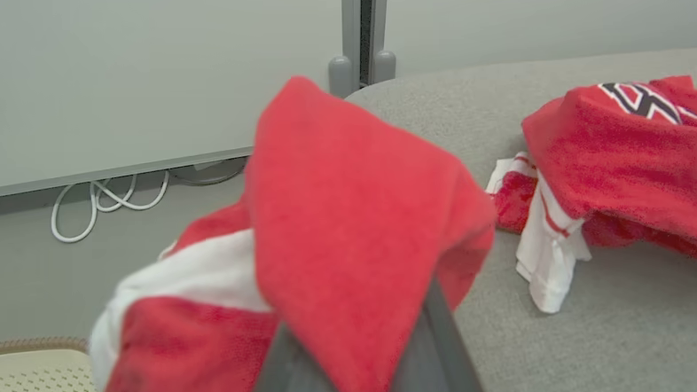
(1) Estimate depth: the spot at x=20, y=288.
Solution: The spot at x=20, y=288 sits about 0.692 m away.
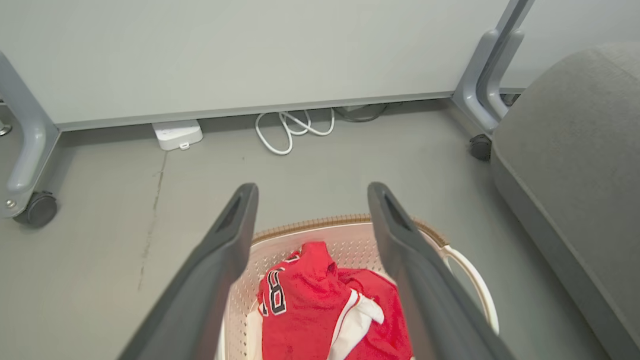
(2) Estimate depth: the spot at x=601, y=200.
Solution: The spot at x=601, y=200 sits about 0.373 m away.
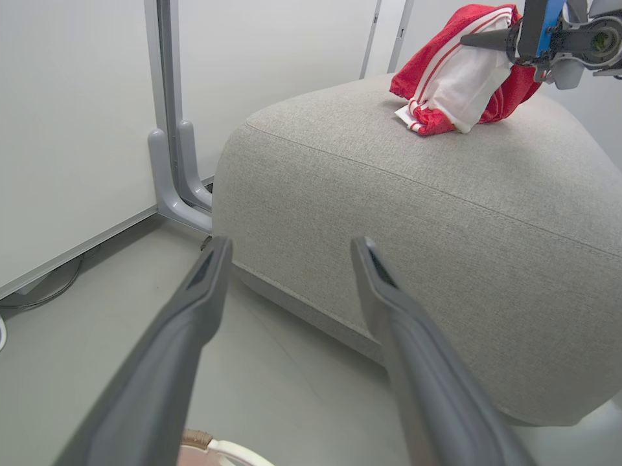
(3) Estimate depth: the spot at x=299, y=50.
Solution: The spot at x=299, y=50 sits about 0.923 m away.
